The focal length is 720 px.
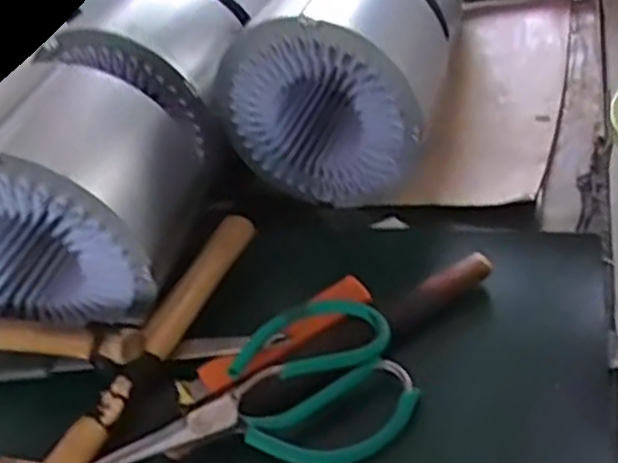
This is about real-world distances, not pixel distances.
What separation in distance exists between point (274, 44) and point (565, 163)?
251mm

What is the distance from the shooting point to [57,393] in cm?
53.0

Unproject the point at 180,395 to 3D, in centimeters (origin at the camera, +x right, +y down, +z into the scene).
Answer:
(-7.7, 10.0, 44.9)

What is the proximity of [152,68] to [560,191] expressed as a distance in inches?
12.65

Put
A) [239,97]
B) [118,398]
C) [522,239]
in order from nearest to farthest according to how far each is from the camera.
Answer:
1. [118,398]
2. [522,239]
3. [239,97]

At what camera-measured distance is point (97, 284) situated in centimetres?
47.4

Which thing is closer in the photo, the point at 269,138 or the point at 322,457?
the point at 322,457

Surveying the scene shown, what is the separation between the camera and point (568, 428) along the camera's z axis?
0.391 m

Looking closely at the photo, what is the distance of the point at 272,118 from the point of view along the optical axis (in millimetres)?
554

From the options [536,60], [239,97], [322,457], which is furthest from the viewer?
[536,60]

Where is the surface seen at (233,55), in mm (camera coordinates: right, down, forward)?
(-51, -123, 530)

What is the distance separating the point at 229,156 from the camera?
1.934 feet

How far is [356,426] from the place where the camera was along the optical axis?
40.6cm

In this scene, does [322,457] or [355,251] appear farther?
[355,251]

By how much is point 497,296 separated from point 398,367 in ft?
0.314

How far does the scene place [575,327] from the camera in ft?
1.454

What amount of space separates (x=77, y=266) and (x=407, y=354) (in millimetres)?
209

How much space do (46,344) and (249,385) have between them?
13.4 centimetres

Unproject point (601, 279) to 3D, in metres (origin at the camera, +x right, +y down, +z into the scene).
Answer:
(0.195, 0.032, 0.463)

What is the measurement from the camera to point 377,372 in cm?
42.5

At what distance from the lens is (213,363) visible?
1.507 feet

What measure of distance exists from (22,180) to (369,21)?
0.883 ft

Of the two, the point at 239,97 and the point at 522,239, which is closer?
the point at 522,239
